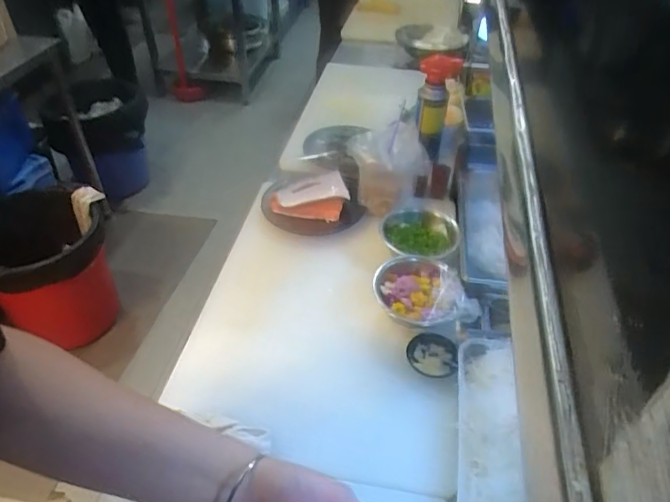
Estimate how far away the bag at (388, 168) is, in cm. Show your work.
Edge pixels: (360, 133), (389, 213)
True size ~ 15.7 cm
Size in the image = sqrt((389 - 360)**2 + (213 - 133)**2) = 85 px
Focal length ~ 520 px
Distance = focal length * true size / size in the image = 520 * 15.7 / 85 = 96.0 cm
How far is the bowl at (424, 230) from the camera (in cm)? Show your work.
Edge pixels: (380, 228), (458, 237)
True size ~ 13.4 cm
Size in the image = sqrt((458 - 380)**2 + (237 - 228)**2) = 79 px
Distance = focal length * true size / size in the image = 520 * 13.4 / 79 = 88.2 cm
